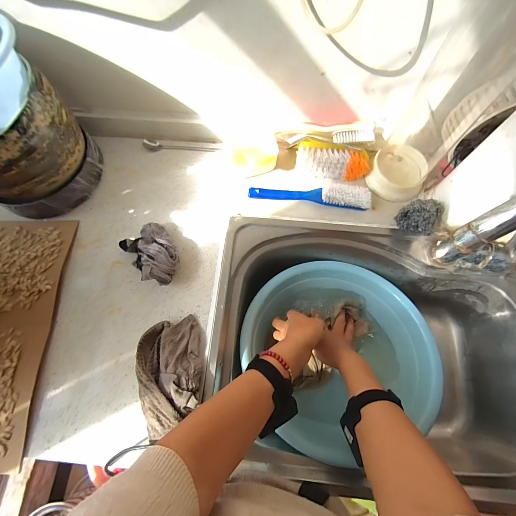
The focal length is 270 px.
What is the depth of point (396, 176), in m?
0.52
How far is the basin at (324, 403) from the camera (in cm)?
53.2
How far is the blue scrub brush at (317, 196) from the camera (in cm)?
53.1
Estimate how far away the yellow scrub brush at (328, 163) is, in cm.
53.7
